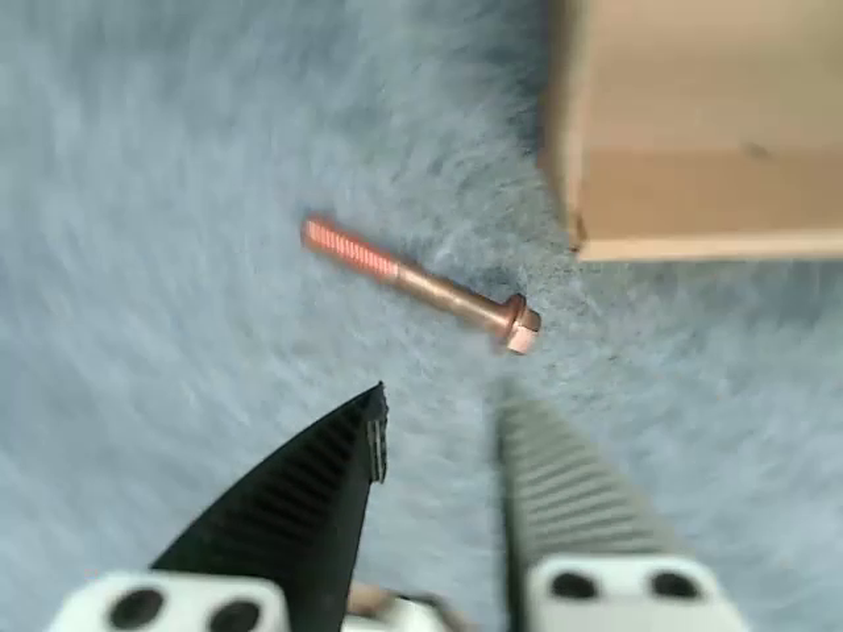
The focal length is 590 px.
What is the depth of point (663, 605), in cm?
7.3
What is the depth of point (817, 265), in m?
0.171
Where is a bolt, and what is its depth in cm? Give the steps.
Position in the image: (415, 281)
Edges: (308, 217), (538, 334)
Size in pixels = √((538 − 308)² + (334 − 217)²) = 258 px
True size ≈ 8.0 cm
Distance from the camera = focal length × true size / size in pixels = 590 × 8.0 / 258 = 18.3 cm
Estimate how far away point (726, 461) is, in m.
0.213
